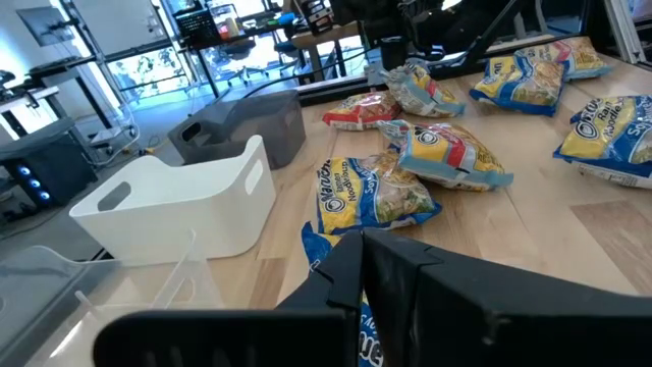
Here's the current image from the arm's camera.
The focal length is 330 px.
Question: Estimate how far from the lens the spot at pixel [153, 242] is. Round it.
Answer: 14 in.

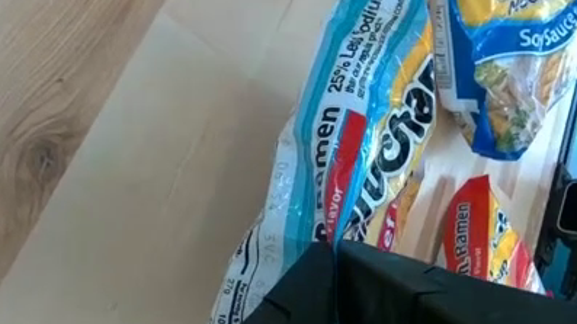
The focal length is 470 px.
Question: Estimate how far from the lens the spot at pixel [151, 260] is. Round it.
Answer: 6 in.

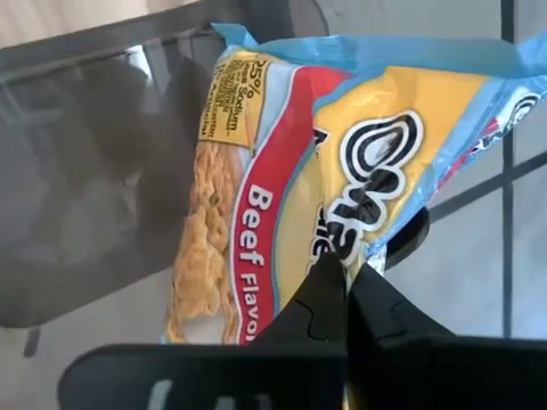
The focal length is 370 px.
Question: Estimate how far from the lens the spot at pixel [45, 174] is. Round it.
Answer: 7 in.

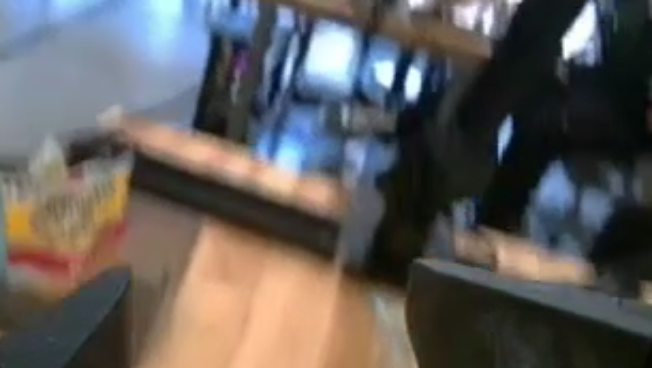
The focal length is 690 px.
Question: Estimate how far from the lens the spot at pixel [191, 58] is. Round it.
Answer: 155 in.

